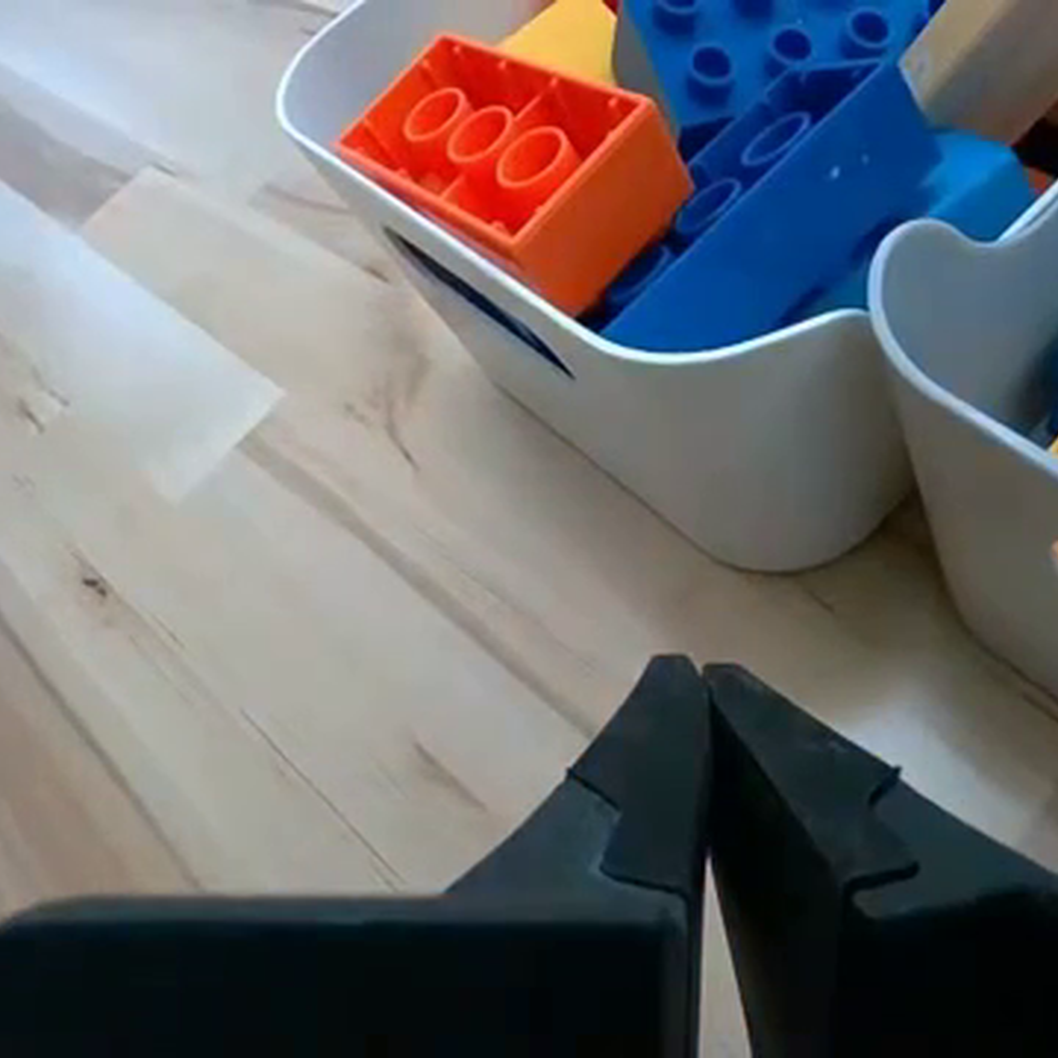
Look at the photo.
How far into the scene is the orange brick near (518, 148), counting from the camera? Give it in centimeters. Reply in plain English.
Along the camera's viewing axis, the orange brick near (518, 148) is 15 centimeters out.

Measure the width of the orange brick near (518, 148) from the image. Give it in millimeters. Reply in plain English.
From the image, the width of the orange brick near (518, 148) is estimated at 32 millimeters.

